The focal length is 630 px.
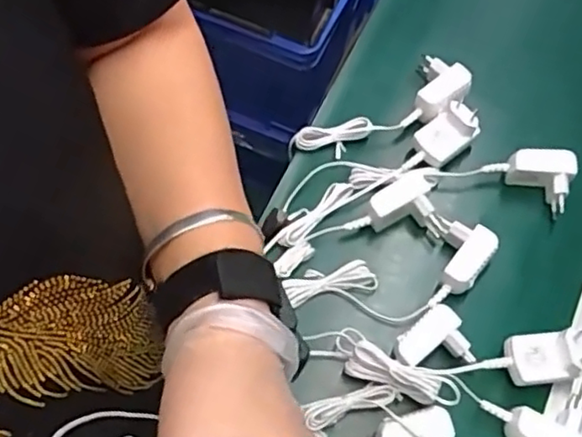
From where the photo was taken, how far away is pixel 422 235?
61.3cm

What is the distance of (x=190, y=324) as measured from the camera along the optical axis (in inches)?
10.41

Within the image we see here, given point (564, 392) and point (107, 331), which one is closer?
point (107, 331)

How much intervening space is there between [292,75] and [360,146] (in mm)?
500

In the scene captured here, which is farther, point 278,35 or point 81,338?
point 278,35

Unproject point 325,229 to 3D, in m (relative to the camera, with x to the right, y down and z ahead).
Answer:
(0.032, 0.010, 0.587)

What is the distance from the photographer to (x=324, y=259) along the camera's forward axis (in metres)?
0.61

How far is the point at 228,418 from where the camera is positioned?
9.27 inches

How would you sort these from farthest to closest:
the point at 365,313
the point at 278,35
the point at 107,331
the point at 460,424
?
1. the point at 278,35
2. the point at 365,313
3. the point at 460,424
4. the point at 107,331

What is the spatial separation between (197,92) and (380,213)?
0.872ft

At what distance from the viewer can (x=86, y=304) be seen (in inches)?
10.58

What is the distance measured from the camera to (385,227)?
597 millimetres

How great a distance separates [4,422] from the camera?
0.869 ft

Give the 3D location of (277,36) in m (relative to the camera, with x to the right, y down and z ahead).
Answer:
(-0.019, -0.264, 0.918)

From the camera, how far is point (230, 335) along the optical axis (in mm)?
261

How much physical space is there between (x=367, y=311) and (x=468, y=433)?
13.3 cm

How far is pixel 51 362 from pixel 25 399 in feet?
0.06

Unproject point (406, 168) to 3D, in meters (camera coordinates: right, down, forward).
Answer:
(0.111, -0.048, 0.604)

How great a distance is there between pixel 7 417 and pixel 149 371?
0.07 metres

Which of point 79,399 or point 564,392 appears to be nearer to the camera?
point 79,399

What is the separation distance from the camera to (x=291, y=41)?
0.92 metres

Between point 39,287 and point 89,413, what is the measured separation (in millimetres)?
104

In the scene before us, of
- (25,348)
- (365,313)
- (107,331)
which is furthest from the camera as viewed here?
(365,313)
